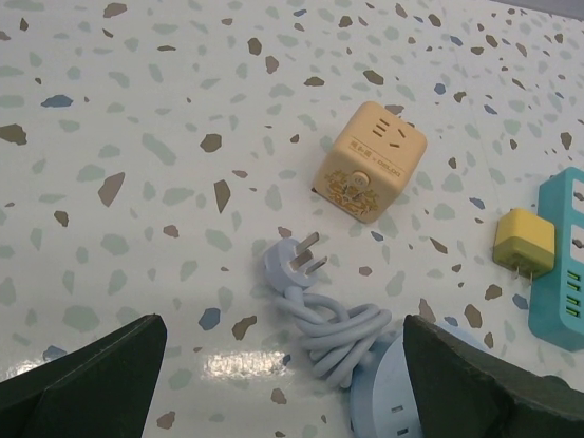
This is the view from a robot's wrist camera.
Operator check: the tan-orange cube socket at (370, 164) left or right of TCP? right
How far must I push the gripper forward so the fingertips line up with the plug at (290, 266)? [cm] 9.0
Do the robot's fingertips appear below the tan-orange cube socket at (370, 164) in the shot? yes
